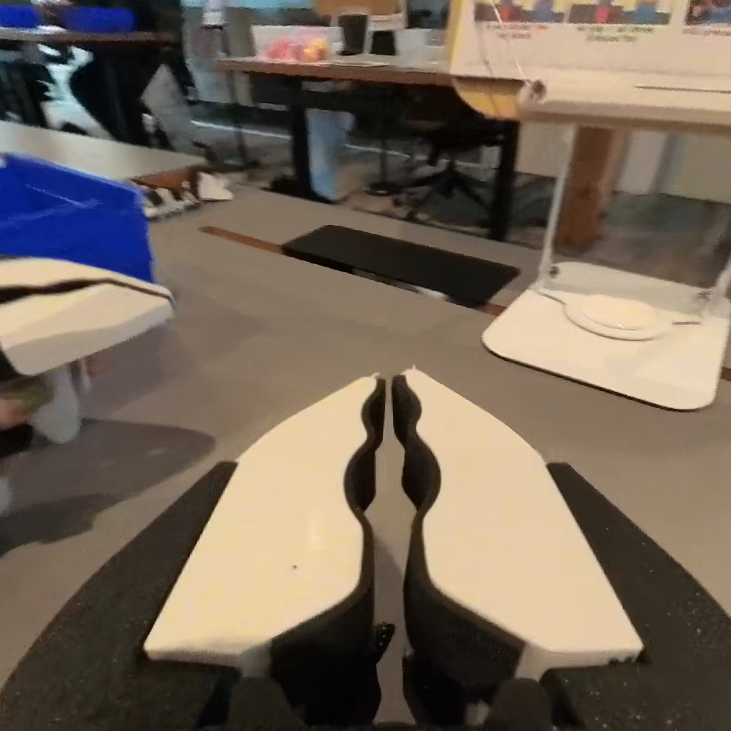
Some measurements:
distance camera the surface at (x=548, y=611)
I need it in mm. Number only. 62
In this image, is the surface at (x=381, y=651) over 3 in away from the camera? Yep.
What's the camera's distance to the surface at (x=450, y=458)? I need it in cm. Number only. 9.1
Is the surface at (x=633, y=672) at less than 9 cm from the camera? Yep.
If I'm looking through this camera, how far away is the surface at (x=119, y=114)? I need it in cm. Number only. 318.2
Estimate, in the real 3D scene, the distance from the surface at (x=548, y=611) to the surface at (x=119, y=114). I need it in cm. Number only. 371.4
